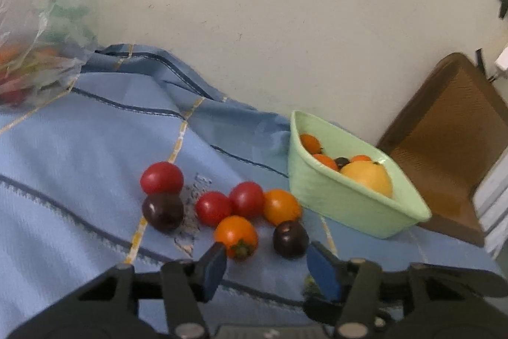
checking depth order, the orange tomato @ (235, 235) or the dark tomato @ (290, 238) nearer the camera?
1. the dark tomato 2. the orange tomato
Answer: 2.
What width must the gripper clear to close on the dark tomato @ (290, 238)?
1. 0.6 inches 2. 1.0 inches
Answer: 2.
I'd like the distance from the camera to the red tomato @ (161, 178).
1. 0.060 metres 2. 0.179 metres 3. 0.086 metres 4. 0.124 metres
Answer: 2.
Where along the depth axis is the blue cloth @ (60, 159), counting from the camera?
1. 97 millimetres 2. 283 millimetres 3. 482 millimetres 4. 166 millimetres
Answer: 4.
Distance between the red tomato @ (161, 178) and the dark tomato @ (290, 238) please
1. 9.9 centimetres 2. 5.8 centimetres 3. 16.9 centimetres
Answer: 1.
